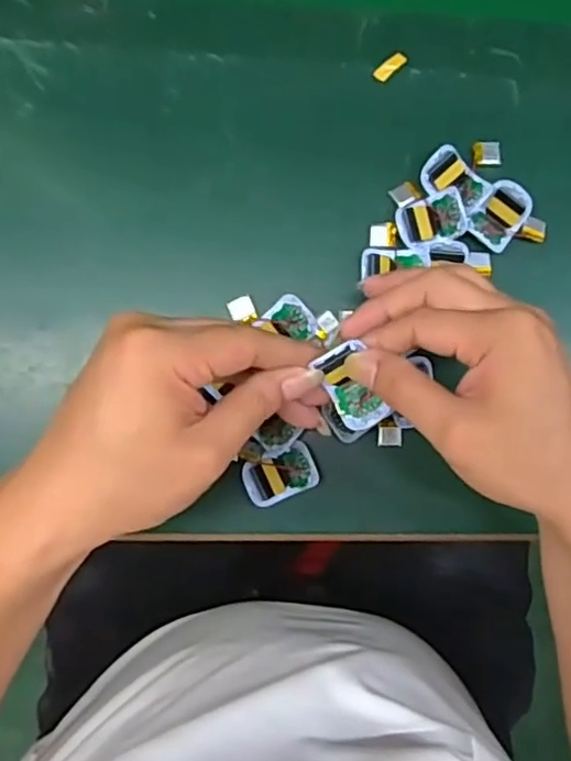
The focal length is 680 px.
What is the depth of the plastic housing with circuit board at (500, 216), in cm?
43.0
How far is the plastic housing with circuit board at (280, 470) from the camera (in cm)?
41.4
